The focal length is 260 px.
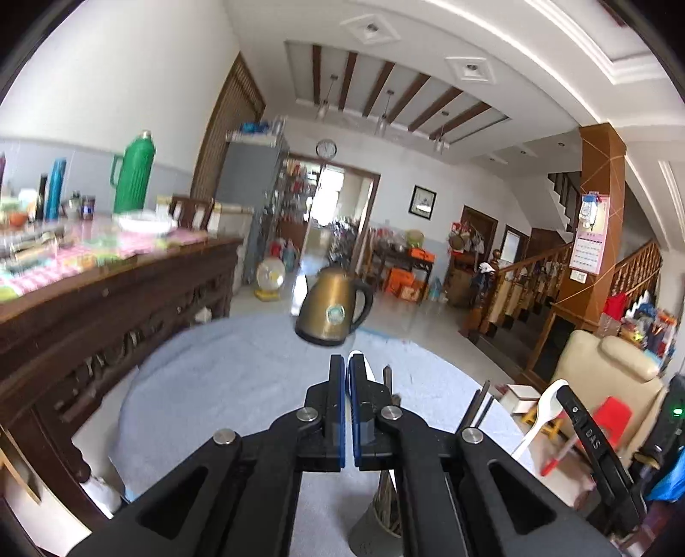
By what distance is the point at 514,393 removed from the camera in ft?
4.836

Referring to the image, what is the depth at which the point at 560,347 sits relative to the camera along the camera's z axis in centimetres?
166.1

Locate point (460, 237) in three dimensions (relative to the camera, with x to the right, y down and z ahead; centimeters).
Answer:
(235.7, -113.6, 478.4)

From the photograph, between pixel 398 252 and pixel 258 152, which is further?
pixel 398 252

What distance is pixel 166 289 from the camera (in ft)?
1.575

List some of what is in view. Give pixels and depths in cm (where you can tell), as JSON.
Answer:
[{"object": "white spoon", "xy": [369, 372]}, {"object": "grey-clothed table", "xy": [223, 385], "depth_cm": 43.8}]

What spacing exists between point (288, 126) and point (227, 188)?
90.17 inches

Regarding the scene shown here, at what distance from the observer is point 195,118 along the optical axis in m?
1.650

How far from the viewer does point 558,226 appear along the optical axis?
402.5 centimetres

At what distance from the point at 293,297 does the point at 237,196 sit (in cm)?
135.6

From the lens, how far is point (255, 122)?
314.4cm

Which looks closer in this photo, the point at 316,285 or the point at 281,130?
the point at 316,285

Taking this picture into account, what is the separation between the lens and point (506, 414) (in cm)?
54.5

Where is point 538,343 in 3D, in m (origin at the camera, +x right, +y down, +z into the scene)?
(1.814, 0.453, 1.891)

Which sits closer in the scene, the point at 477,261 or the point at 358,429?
the point at 358,429

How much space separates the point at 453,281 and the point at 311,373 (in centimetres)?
475.5

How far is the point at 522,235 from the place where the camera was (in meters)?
4.952

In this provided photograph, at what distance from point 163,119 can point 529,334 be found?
4114 mm
